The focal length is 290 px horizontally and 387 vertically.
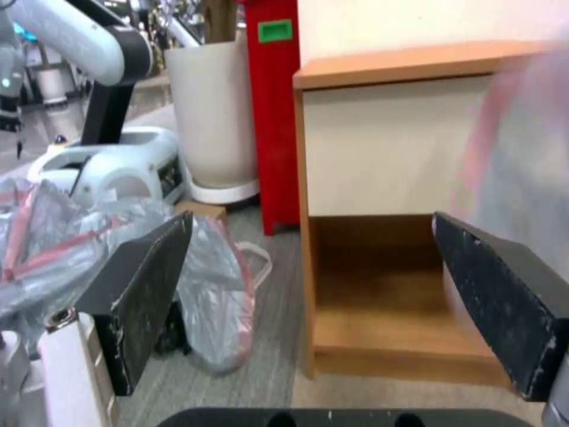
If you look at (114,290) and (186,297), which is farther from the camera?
(186,297)

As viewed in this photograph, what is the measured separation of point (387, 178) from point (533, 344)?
1.193 feet

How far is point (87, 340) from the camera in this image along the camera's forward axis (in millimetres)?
67

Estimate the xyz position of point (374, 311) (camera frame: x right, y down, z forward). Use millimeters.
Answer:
(188, 157, 610)

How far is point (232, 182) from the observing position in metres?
1.12

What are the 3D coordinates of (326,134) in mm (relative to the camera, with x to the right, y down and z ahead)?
(60, -82, 413)

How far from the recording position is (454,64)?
0.35 m

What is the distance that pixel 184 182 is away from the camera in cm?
135.3

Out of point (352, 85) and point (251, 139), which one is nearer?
point (352, 85)

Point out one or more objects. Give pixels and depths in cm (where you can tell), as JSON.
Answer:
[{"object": "table", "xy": [380, 148], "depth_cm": 40.7}, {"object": "blurred bag", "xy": [522, 161]}]

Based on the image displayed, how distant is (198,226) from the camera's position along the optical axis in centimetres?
75.0

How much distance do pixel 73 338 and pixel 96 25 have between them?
4.063ft

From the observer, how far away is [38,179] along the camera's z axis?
1.05 m

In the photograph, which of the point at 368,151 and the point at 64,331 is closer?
the point at 64,331

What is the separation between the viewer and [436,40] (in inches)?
25.33

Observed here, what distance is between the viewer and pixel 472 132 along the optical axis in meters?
0.38

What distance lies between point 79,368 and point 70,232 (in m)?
0.80

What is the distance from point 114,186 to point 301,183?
0.90 metres
